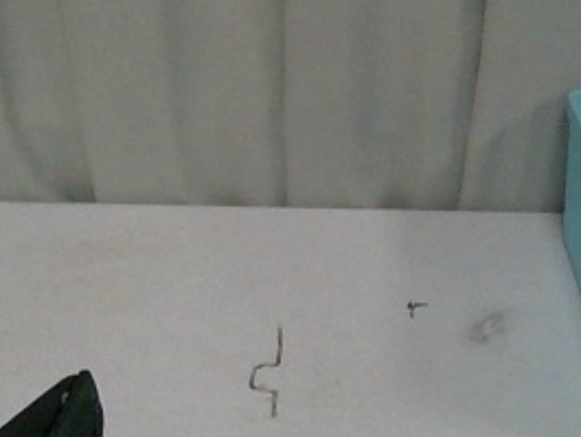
Q1. Quick sanity check: the spot at (167, 135) more than 40 cm out from the camera? Return JSON.
A1. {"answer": true}

Q2. Find the depth of the spot at (538, 319). I need it in centimeters. A rough figure will do. Return JSON.
A2. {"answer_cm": 51}

Q3. I'm trying to tell which is farther from the camera, the spot at (9, 279) or the spot at (332, 422). Return JSON.
A3. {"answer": "spot at (9, 279)"}

Q4. Which one is closer up, the spot at (23, 218) or the spot at (209, 317)? Return JSON.
A4. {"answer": "spot at (209, 317)"}

Q5. What's the camera depth reading for the spot at (7, 91), in centimeters? A rough figure will do. Return JSON.
A5. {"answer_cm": 58}

Q6. Distance from the spot at (23, 218) to the spot at (538, 319), in centimeters? A rough figure will do. Return JSON.
A6. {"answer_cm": 35}

